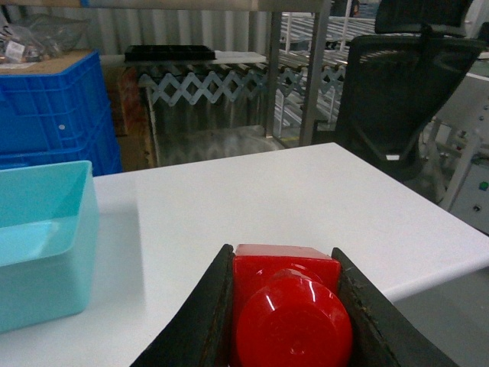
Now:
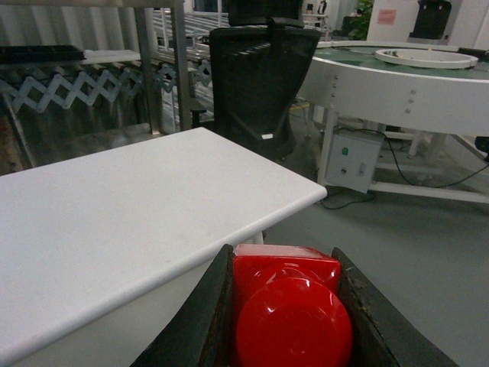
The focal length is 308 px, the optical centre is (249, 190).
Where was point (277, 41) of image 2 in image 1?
[430, 52]
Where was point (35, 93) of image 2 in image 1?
[170, 88]
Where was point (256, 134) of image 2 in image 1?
[380, 154]
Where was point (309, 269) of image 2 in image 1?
on the gripper
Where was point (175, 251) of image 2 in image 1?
hidden
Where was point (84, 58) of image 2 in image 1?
[214, 58]
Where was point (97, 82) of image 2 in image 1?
[223, 82]
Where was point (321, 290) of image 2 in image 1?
on the gripper
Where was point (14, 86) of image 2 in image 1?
[154, 81]
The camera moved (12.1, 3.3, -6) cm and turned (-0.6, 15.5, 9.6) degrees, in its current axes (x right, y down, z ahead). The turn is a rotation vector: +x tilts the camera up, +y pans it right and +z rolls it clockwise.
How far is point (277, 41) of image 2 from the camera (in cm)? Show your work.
Same point in image 1: (430, 52)
Lens distortion: small
Without the rotation = (430, 52) rotated by (0.6, -15.5, -9.6) degrees = (310, 43)
Disparity in x = 310 - 277 = 33 px
Pixels from centre = 310 - 249 = 61 px
Depth = (focal length * move right - pixels from centre * move ahead) / disparity = (308 * 12.1 - 61 * (-6)) / 33 = (3726.8 - (-366)) / 33 = 4092.8 / 33 = 124.0 cm
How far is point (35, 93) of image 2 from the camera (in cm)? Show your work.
Same point in image 1: (170, 88)
Lens distortion: small
Without the rotation = (170, 88) rotated by (0.6, -15.5, -9.6) degrees = (52, 95)
Disparity in x = 52 - 35 = 17 px
Pixels from centre = 52 - 249 = -197 px
Depth = (focal length * move right - pixels from centre * move ahead) / disparity = (308 * 12.1 - (-197) * (-6)) / 17 = (3726.8 - 1182) / 17 = 2544.8 / 17 = 149.7 cm
